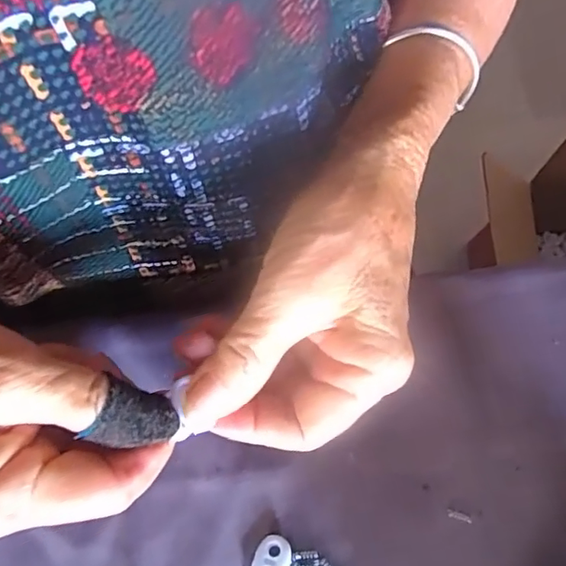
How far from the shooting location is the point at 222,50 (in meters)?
0.182

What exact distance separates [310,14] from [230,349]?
11.4 centimetres

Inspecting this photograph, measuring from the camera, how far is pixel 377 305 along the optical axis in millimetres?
186

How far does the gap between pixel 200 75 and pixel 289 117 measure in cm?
4.1

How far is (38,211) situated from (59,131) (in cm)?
3.7

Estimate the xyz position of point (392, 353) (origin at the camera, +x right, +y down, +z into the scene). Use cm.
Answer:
(3.8, 2.5, 18.5)

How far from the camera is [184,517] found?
0.224 metres

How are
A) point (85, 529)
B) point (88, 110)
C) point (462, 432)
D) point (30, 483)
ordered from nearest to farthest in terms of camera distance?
point (30, 483), point (88, 110), point (85, 529), point (462, 432)

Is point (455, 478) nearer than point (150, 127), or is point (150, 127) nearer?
point (150, 127)

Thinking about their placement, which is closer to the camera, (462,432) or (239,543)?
(239,543)

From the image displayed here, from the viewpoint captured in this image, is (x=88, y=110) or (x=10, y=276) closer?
(x=88, y=110)

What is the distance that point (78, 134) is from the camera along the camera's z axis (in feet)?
0.648

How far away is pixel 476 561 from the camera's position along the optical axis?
22.4 cm

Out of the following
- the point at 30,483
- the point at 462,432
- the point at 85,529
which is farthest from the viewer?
the point at 462,432

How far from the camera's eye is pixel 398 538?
0.226 meters

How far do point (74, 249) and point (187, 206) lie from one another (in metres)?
0.060

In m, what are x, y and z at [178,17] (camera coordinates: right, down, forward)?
(-0.032, -0.078, 0.168)

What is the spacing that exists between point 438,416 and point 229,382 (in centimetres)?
11.5

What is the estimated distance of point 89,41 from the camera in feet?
0.545

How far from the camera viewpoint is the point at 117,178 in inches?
8.63

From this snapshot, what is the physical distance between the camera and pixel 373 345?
18.5cm

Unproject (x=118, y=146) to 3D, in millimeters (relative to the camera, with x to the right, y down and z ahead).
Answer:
(-61, -50, 204)

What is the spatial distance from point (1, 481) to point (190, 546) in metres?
0.094
